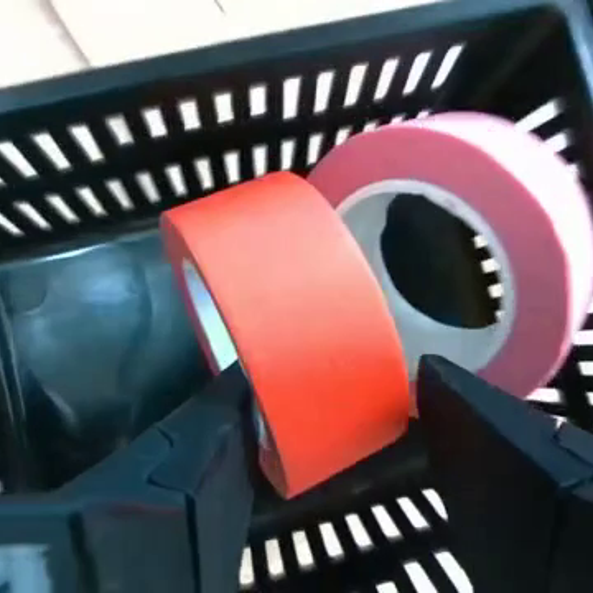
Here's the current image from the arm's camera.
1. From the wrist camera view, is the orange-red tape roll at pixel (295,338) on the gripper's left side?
yes
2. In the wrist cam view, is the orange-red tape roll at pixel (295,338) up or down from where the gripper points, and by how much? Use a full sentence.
Relative to where the jaws point in the wrist view, the orange-red tape roll at pixel (295,338) is 22 millimeters up.
